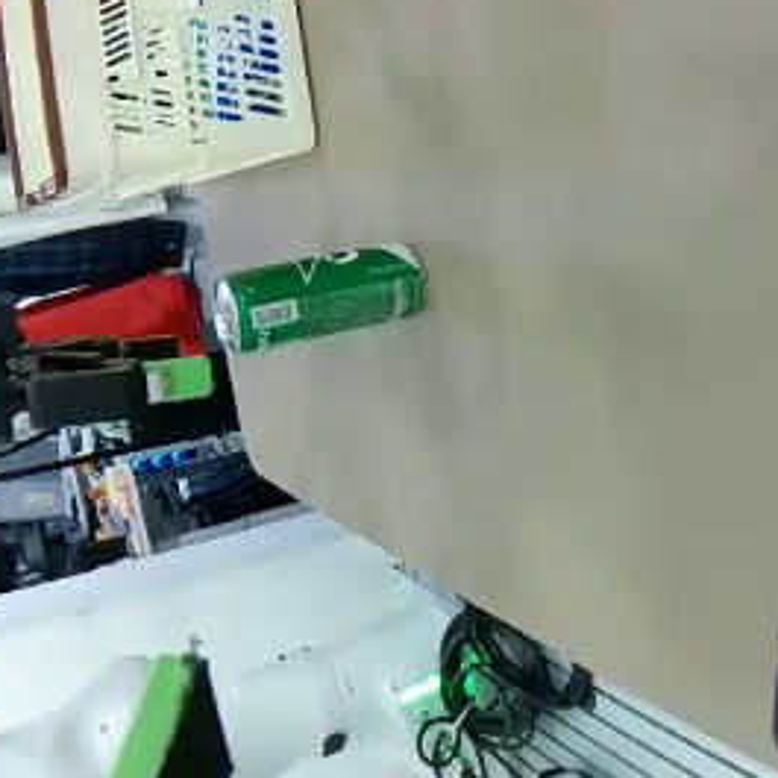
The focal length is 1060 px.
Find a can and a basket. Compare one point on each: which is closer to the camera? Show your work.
Can: at (321, 297), depth ≈ 64.6 cm
Basket: at (157, 48), depth ≈ 73.2 cm
Comparison: 64.6 < 73.2
Closer to the camera: can
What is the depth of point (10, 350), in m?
0.55
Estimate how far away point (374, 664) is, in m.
1.06
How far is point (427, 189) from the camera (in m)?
0.67
